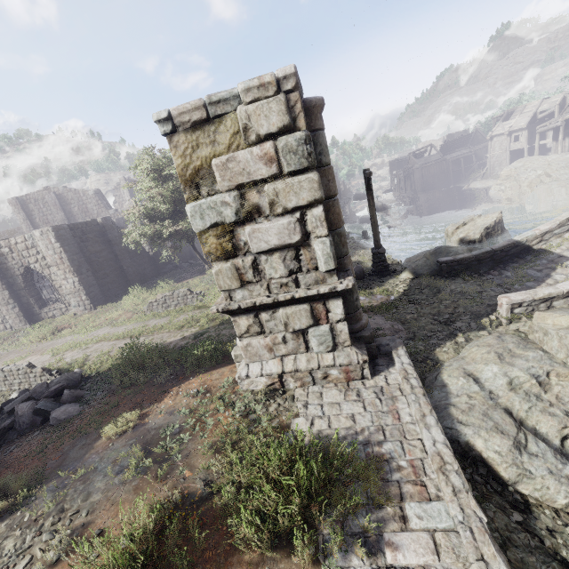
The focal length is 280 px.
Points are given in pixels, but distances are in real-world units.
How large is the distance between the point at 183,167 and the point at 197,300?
9764 millimetres

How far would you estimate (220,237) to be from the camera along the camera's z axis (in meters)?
5.73

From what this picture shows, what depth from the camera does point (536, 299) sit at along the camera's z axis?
7352 millimetres

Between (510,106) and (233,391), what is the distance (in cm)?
7869

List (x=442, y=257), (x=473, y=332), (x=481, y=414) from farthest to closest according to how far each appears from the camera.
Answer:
(x=442, y=257), (x=473, y=332), (x=481, y=414)

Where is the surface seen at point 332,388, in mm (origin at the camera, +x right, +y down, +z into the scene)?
(1049, 2304, 6273)

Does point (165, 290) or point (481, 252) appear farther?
point (165, 290)

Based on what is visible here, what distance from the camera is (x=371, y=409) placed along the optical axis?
5.49 metres

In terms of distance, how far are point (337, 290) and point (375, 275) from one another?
856 cm

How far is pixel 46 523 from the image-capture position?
4625mm

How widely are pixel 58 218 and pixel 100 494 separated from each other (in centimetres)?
4322

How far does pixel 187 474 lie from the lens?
4883 millimetres

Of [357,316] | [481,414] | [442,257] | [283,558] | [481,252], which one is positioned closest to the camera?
[283,558]

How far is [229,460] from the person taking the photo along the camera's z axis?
4.95 meters

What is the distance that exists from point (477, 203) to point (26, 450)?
154 feet

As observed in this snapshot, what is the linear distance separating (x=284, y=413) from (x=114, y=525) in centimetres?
319

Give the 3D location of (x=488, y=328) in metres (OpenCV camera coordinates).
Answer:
(5.47, 1.18, 7.62)

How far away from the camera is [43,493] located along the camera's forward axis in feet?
17.1

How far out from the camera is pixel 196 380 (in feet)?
25.0

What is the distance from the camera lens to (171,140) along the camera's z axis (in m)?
5.16

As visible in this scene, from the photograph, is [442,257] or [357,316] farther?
[442,257]

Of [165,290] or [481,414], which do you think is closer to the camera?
[481,414]

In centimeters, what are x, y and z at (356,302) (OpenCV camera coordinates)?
(169, 42, 662)
